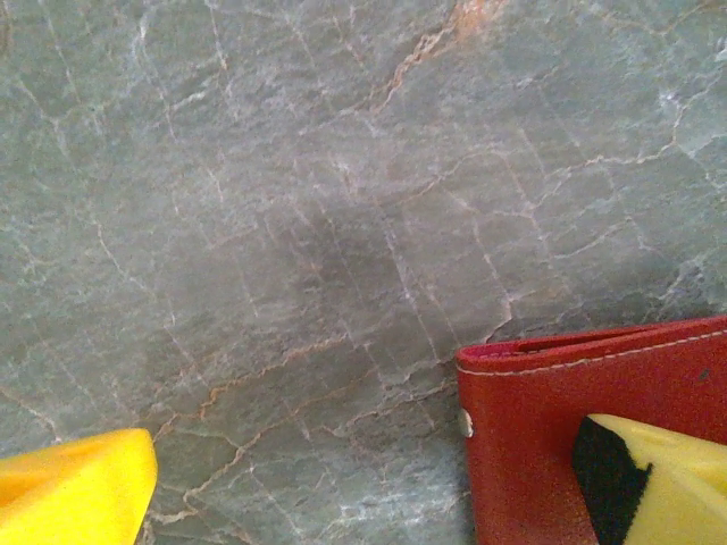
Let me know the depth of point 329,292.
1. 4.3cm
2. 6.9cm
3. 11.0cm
3.
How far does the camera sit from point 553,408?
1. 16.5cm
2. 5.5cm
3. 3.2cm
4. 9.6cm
4.
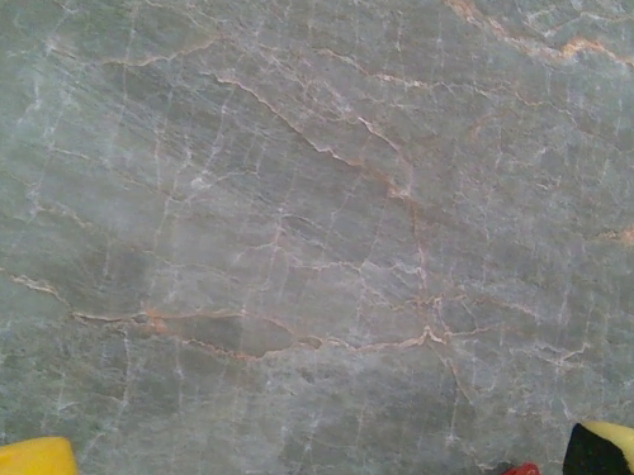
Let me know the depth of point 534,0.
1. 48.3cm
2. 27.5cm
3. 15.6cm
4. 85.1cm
2.
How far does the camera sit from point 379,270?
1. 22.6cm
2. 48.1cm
1.
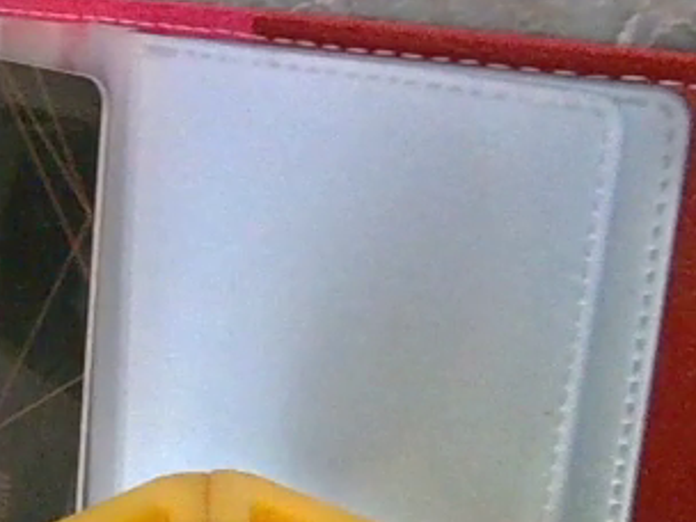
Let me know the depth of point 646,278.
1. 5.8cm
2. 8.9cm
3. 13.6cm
2.
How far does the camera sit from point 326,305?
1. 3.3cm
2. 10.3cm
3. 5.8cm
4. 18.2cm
2.
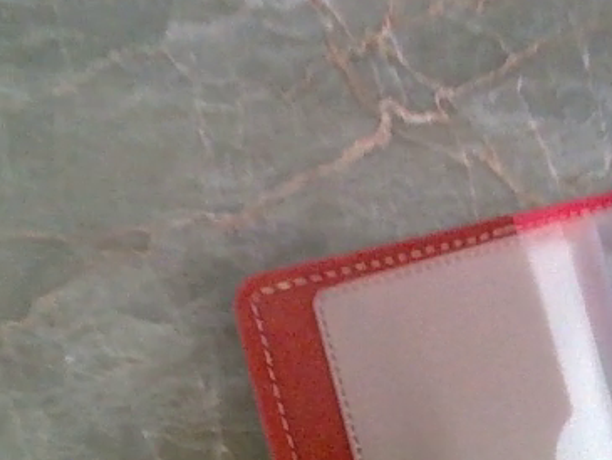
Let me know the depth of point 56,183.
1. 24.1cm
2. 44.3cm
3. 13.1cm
3.
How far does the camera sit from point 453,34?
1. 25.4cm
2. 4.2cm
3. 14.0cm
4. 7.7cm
3.
